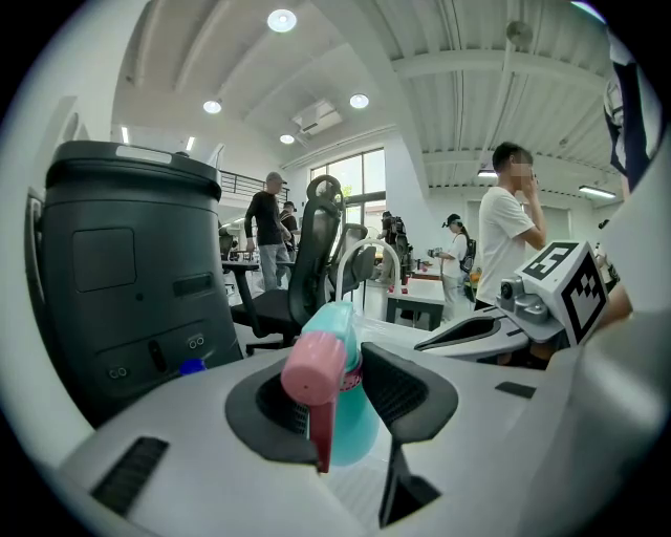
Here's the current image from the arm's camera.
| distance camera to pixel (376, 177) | 4695 millimeters |
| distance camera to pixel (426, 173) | 2874 millimeters |
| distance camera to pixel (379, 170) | 4600 millimeters |
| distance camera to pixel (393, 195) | 4239 millimeters |
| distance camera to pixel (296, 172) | 5666 millimeters |
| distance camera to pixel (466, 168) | 2404 millimeters |
